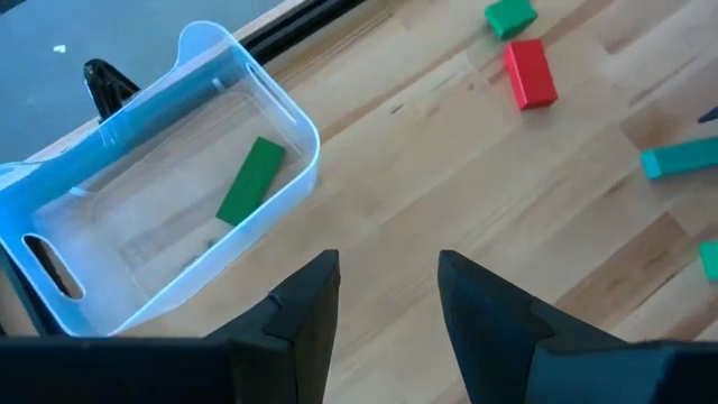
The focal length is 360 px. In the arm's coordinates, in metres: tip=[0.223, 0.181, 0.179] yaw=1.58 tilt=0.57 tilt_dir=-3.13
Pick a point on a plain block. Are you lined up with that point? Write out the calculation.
Plain block: at (679, 158)
Going straight down, the gripper lands at: (375, 281)
Error right in the picture ≈ 0.261 m
Error up in the picture ≈ 0.102 m
Picture right, in the arm's axes = (cos(yaw), sin(yaw)) = (cos(1.58), sin(1.58)) = (-0.009, 1.000)
Picture up, in the arm's axes = (-sin(yaw), cos(yaw)) = (-1.000, -0.009)
Move = error right × picture right + error up × picture up = 0.261 × (-0.009, 1.000) + 0.102 × (-1.000, -0.009) = (-0.104, 0.260) m
Target = tip + move = (0.223, 0.181) + (-0.104, 0.260) = (0.119, 0.441) m
Length of the move = √((-0.104)² + 0.260²) = 0.280 m
Lined up (within 0.02 m)? 0.280 ≥ 0.02, so no
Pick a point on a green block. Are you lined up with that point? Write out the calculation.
Green block: at (242, 200)
Going straight down, the gripper lands at: (375, 281)
Error right in the picture ≈ -0.108 m
Error up in the picture ≈ 0.065 m
Picture right, in the arm's axes = (cos(yaw), sin(yaw)) = (cos(1.58), sin(1.58)) = (-0.009, 1.000)
Picture up, in the arm's axes = (-sin(yaw), cos(yaw)) = (-1.000, -0.009)
Move = error right × picture right + error up × picture up = -0.108 × (-0.009, 1.000) + 0.065 × (-1.000, -0.009) = (-0.064, -0.109) m
Target = tip + move = (0.223, 0.181) + (-0.064, -0.109) = (0.159, 0.072) m
Length of the move = √((-0.064)² + (-0.109)²) = 0.126 m
Lined up (within 0.02 m)? 0.126 ≥ 0.02, so no
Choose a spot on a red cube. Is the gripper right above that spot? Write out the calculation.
Red cube: at (524, 54)
Going straight down, the gripper lands at: (375, 281)
Error right in the picture ≈ 0.136 m
Error up in the picture ≈ 0.199 m
Picture right, in the arm's axes = (cos(yaw), sin(yaw)) = (cos(1.58), sin(1.58)) = (-0.009, 1.000)
Picture up, in the arm's axes = (-sin(yaw), cos(yaw)) = (-1.000, -0.009)
Move = error right × picture right + error up × picture up = 0.136 × (-0.009, 1.000) + 0.199 × (-1.000, -0.009) = (-0.200, 0.134) m
Target = tip + move = (0.223, 0.181) + (-0.200, 0.134) = (0.023, 0.315) m
Length of the move = √((-0.200)² + 0.134²) = 0.241 m
Lined up (within 0.02 m)? 0.241 ≥ 0.02, so no
